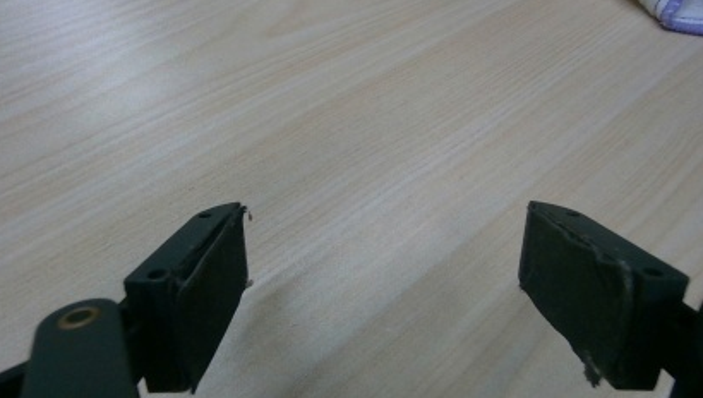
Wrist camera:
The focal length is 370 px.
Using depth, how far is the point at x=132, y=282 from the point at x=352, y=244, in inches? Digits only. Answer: 2.9
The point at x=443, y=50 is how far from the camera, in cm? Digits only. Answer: 18.6
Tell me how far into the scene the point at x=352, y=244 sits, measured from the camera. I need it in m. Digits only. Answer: 0.126
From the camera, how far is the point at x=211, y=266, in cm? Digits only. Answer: 7.6
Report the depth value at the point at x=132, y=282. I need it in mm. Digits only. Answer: 62
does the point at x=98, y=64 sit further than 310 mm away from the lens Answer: no
